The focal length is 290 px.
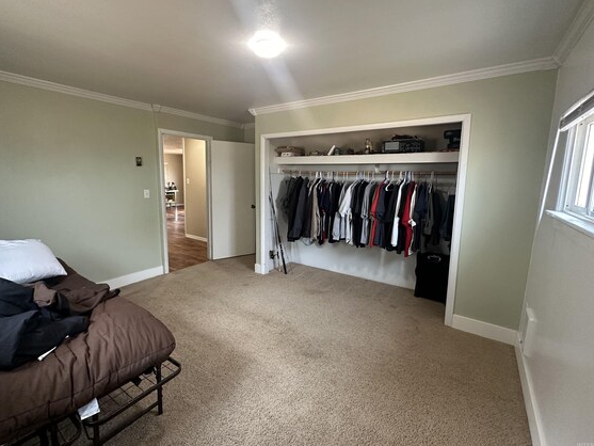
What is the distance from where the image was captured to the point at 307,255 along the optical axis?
436 cm

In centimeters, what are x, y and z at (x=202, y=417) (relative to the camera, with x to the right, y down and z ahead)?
(-54, 111, 166)

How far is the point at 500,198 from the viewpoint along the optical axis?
2.39m

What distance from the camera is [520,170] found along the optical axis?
2.29 meters

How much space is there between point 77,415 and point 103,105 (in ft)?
10.0

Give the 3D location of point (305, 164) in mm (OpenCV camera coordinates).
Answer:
(111, -817, 3966)

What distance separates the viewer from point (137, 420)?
5.31 ft

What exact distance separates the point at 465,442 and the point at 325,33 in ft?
7.93

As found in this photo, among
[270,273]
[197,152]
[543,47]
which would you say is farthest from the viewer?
[197,152]

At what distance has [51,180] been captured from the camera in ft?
9.09

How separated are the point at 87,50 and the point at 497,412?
3.56m

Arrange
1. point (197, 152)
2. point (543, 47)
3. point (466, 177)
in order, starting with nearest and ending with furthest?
1. point (543, 47)
2. point (466, 177)
3. point (197, 152)

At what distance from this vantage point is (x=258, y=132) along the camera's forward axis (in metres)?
3.71

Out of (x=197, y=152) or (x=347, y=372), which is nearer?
(x=347, y=372)

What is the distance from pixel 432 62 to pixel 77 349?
281cm

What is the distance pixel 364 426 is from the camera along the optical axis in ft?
5.40

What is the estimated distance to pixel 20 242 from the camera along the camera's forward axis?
2068 millimetres

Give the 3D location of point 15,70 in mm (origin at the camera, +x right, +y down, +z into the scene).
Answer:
(-2412, -1303, 2311)

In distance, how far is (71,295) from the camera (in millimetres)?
1718

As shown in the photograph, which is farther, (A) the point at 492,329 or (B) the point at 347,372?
(A) the point at 492,329

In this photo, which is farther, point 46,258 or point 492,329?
point 492,329

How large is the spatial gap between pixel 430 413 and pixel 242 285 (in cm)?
234

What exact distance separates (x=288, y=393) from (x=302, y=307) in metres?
1.18
